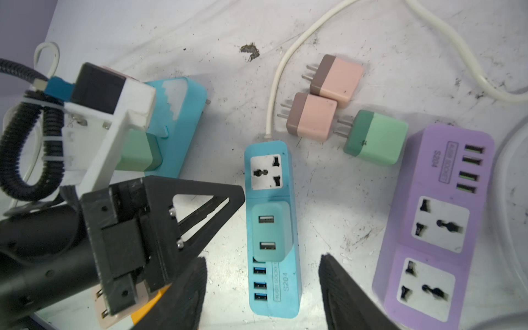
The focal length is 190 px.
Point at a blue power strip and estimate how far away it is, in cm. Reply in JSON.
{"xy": [275, 290], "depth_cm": 17.7}
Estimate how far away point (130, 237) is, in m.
0.106
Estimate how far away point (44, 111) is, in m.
0.125
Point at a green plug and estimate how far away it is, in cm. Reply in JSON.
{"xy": [378, 133], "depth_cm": 17.7}
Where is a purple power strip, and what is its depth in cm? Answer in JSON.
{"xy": [448, 158], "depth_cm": 15.5}
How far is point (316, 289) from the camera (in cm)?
19.4
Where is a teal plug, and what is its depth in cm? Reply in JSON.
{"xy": [270, 214], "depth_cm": 14.3}
